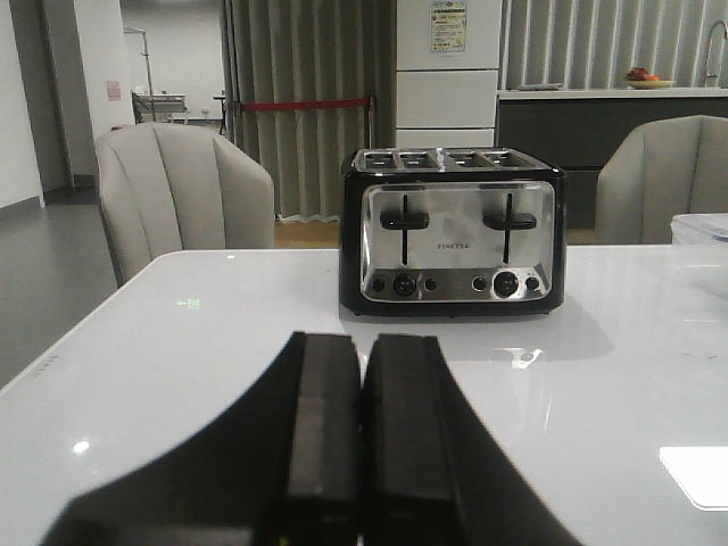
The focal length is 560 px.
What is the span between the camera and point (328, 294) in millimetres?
748

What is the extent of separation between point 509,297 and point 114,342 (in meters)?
0.441

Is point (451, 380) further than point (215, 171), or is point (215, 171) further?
point (215, 171)

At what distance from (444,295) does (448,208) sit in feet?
0.327

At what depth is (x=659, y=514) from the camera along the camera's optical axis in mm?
362

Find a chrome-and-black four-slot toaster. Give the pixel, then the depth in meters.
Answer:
(457, 243), 0.632 meters

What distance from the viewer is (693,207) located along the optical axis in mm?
1632

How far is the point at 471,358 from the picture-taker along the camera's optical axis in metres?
0.564

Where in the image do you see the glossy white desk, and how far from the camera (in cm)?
(206, 354), 58.3 cm

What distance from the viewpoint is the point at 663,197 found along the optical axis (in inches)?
64.95

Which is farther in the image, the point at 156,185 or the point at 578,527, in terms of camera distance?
the point at 156,185

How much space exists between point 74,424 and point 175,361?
0.390 feet

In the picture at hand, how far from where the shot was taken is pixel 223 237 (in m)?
1.680

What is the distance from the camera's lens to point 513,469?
0.078m

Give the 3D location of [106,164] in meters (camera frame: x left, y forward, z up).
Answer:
(0.659, 1.432, 0.212)

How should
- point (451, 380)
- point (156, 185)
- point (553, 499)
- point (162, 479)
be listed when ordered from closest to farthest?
point (162, 479)
point (451, 380)
point (553, 499)
point (156, 185)

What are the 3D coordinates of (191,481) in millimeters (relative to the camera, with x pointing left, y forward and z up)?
(20, 66, -28)

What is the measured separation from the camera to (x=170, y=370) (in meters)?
0.552

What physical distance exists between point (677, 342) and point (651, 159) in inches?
48.02
